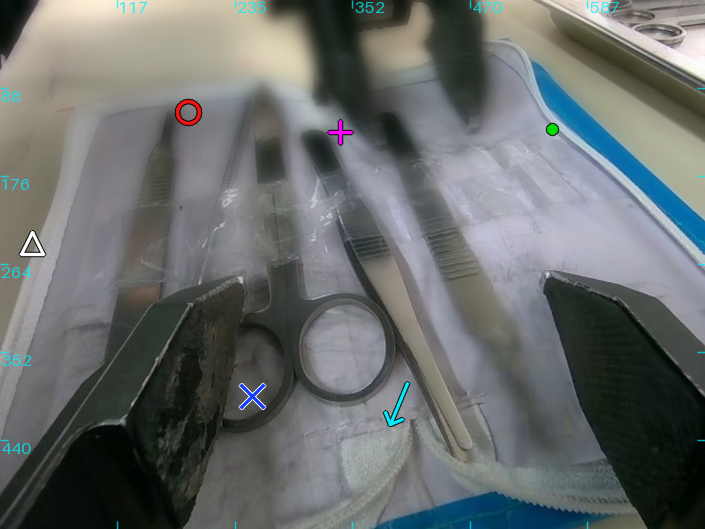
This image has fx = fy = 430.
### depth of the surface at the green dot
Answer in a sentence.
The z-distance from the camera to the surface at the green dot is 14.6 cm.

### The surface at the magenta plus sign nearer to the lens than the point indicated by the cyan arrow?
No.

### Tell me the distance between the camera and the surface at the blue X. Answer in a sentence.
The camera depth at the surface at the blue X is 9.4 cm.

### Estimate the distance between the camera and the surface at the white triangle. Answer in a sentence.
The surface at the white triangle has a depth from the camera of 12.2 cm.

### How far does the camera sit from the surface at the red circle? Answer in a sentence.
The surface at the red circle has a depth from the camera of 16.3 cm.

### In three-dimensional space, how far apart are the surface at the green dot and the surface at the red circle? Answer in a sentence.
The vector from the surface at the green dot to the surface at the red circle has a length of 13.2 cm.

